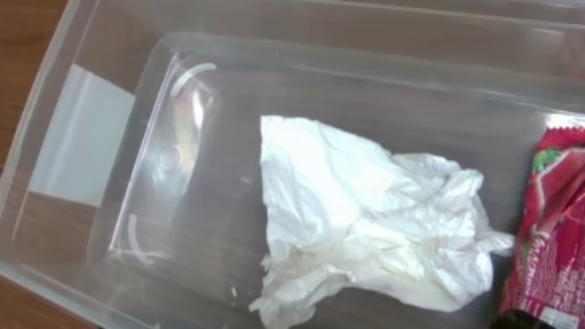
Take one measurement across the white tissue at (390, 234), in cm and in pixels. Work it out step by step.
Actual span ≈ 12.2 cm
Endpoints: (268, 227), (511, 242)
Span in the image = √((511 − 268)² + (242 − 227)²) = 243 px
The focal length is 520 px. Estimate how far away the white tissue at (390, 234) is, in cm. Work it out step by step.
Distance = focal length × actual span ÷ span in the image = 520 × 12.2 ÷ 243 = 26.1 cm
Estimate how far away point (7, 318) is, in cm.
41.0
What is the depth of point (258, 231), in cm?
33.4
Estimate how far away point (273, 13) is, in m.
0.287
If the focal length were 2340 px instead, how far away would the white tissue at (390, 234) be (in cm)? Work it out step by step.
Distance = focal length × actual span ÷ span in the image = 2340 × 12.2 ÷ 243 = 117.5 cm
